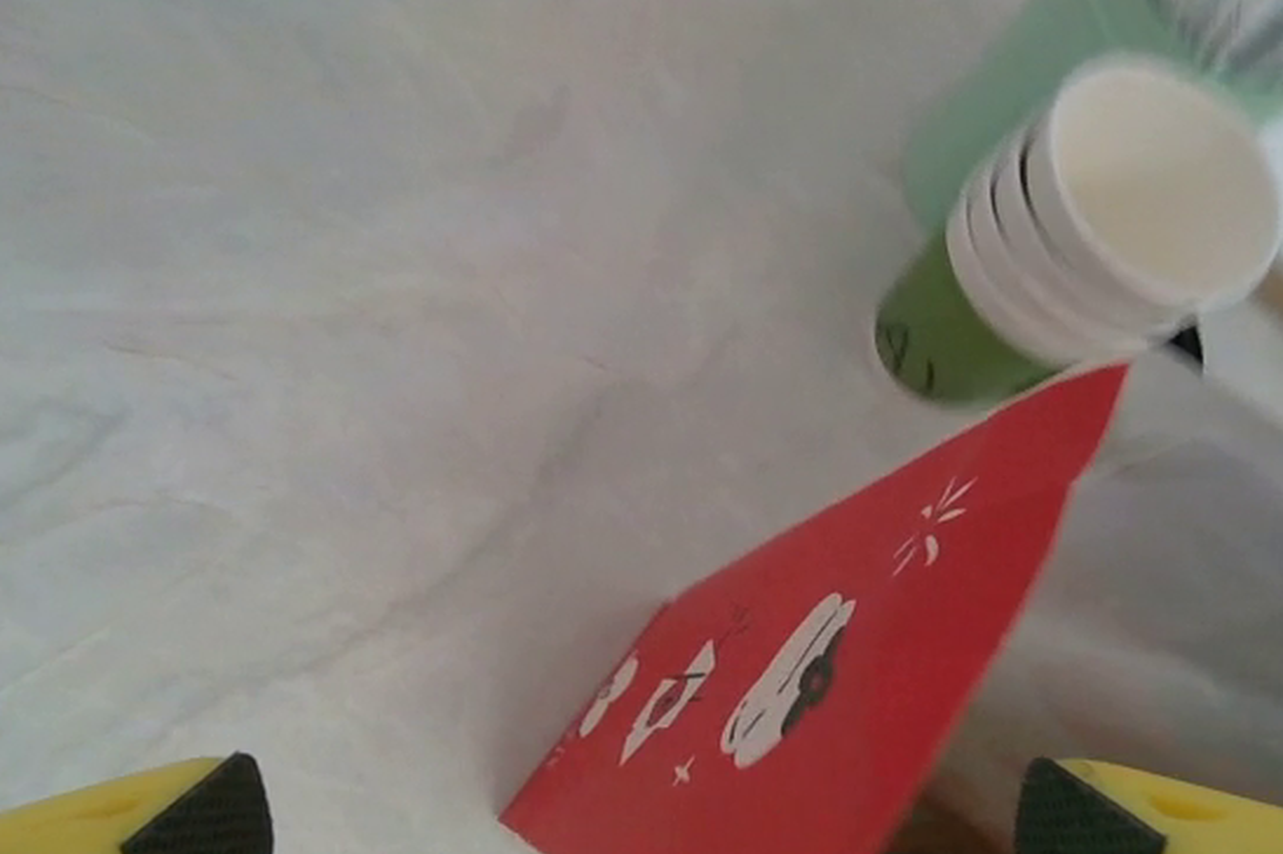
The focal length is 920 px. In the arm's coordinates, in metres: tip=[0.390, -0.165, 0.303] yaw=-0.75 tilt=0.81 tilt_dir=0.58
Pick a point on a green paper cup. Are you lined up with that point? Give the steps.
Green paper cup: at (1096, 10)
Where the gripper would land, going straight down: (471, 782)
Gap right in the image ≈ 0.205 m
Gap up in the image ≈ 0.264 m
Image right, in the arm's axes = (cos(yaw), sin(yaw)) = (cos(-0.75), sin(-0.75)) = (0.732, -0.682)
Image up, in the arm's axes = (-sin(yaw), cos(yaw)) = (0.682, 0.732)
Move = gap right * image right + gap up * image up = 0.205 * (0.732, -0.682) + 0.264 * (0.682, 0.732) = (0.330, 0.053) m
Target = tip + move = (0.390, -0.165) + (0.330, 0.053) = (0.720, -0.112) m
Distance to move = sqrt(0.330^2 + 0.053^2) = 0.334 m
Lined up (within 0.02 m)? 0.334 >= 0.02, so no
